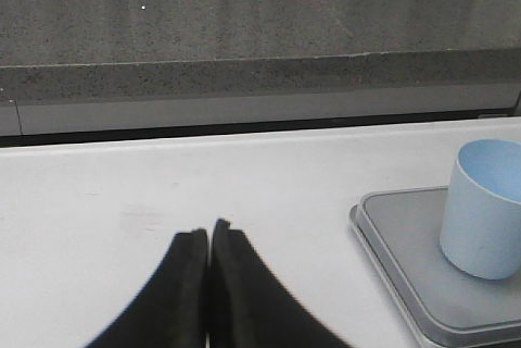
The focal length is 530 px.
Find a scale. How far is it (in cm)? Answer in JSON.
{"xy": [483, 332], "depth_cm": 36.0}
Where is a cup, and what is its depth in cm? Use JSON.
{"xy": [500, 199], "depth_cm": 33.8}
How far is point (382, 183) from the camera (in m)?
0.546
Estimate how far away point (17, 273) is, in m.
0.437
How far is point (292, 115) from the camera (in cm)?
62.6
